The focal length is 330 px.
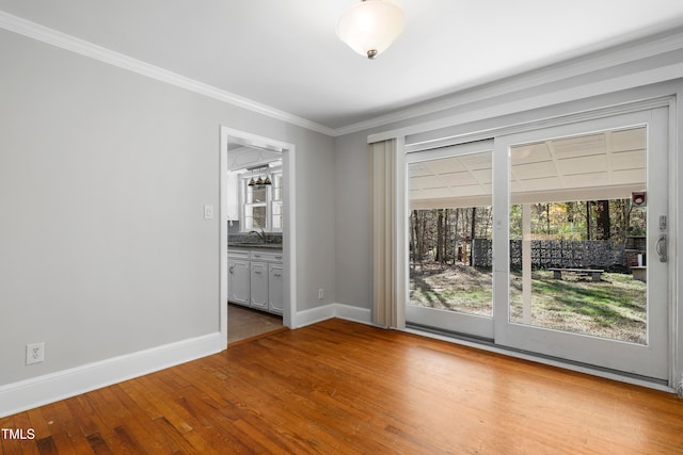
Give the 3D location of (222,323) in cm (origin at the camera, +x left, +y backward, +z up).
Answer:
(118, -332, -95)

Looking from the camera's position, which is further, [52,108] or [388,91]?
[388,91]

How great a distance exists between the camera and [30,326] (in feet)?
7.38

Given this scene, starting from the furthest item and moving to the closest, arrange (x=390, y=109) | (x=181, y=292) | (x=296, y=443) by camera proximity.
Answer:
1. (x=390, y=109)
2. (x=181, y=292)
3. (x=296, y=443)

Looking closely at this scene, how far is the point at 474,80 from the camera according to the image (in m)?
3.08

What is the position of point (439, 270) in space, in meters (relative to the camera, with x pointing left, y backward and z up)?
(-1.12, -3.81, -0.49)

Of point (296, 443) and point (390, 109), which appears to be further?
point (390, 109)

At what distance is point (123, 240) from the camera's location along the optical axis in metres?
2.68

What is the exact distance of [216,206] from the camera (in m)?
3.30

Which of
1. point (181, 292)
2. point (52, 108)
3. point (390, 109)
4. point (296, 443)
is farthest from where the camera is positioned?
point (390, 109)

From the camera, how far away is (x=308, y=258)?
169 inches

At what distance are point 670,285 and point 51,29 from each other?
4.75 metres

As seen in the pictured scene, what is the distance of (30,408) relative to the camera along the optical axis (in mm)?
2211

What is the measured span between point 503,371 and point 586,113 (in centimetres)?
226

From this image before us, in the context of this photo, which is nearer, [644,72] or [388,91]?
[644,72]

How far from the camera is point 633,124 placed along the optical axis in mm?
2607

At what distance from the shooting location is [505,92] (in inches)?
123

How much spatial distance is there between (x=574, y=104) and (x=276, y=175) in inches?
162

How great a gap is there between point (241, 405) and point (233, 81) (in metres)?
2.72

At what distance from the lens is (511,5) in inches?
81.3

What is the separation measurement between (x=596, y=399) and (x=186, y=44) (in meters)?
3.88

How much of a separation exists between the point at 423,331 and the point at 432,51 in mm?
2816

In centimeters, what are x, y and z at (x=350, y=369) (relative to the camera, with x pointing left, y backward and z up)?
(-8, -284, -121)
